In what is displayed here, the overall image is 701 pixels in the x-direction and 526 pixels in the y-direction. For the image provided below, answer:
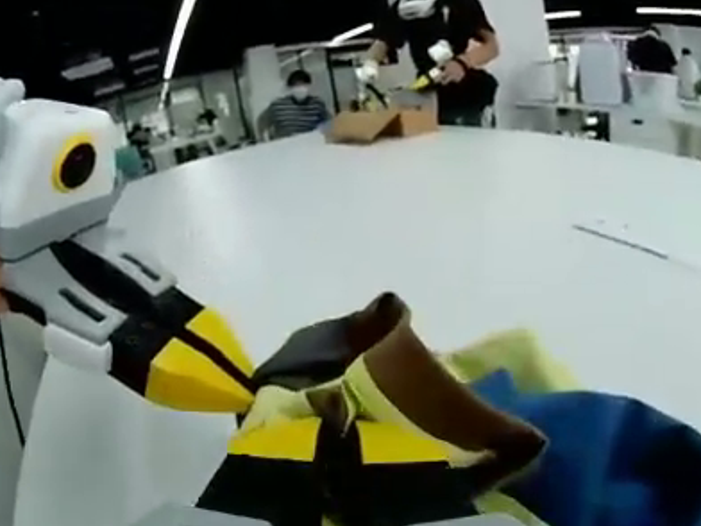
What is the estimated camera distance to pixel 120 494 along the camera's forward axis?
0.519 feet

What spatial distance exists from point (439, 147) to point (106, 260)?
85.0 centimetres

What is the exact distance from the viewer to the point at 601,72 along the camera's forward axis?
1734 millimetres

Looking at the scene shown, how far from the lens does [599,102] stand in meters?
1.834

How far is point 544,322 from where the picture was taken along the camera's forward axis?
0.242m

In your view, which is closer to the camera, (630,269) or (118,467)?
(118,467)

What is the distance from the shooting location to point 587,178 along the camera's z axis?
52.8cm

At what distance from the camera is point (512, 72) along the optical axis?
8.271 feet

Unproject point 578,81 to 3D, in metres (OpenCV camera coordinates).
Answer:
(1.504, -1.148, 1.935)

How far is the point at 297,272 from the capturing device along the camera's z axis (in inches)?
15.12

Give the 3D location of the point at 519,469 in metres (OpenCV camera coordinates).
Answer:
(0.058, 0.071, 0.107)

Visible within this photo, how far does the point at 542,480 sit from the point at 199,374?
0.144 metres

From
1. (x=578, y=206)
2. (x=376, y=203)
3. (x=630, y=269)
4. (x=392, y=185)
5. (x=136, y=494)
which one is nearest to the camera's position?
(x=136, y=494)

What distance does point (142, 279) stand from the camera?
6.52 inches

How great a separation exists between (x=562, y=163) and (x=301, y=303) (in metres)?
0.580

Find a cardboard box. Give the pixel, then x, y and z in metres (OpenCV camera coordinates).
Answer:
[388, 120], at (0.123, -0.438, 1.112)

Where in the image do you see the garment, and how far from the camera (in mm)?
[582,473], 108 mm

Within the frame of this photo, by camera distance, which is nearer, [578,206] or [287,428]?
[287,428]
